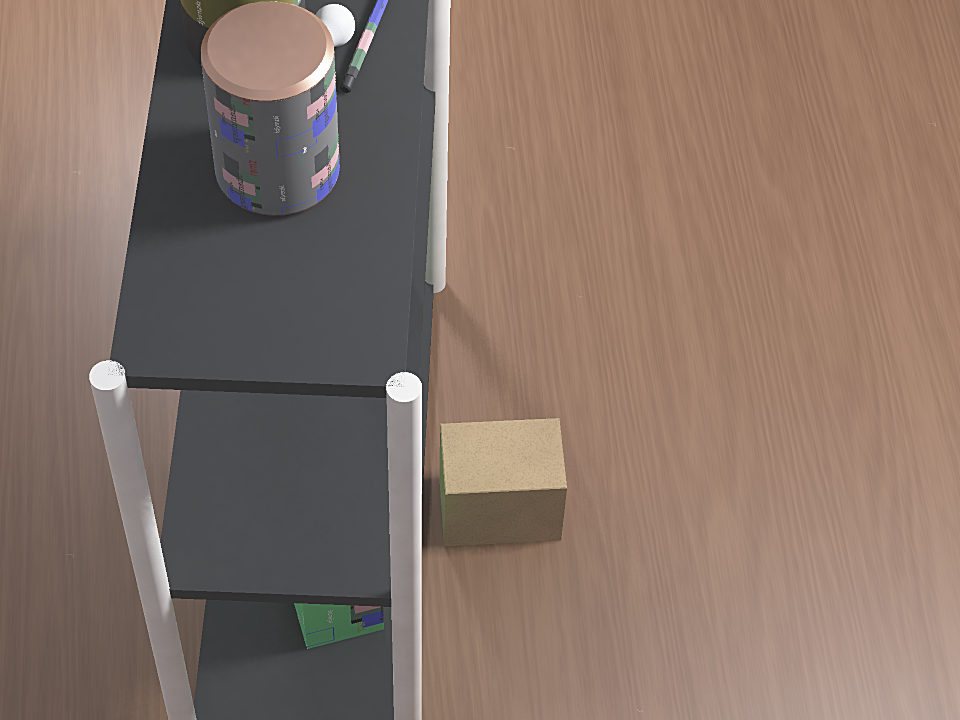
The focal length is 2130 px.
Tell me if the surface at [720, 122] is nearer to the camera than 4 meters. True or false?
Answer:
True
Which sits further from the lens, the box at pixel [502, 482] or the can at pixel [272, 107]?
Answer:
That's the box.
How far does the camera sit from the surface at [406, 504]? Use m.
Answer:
Roughly 1.27 meters from the viewpoint.
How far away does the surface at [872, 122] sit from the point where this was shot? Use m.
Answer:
Roughly 1.98 meters from the viewpoint.
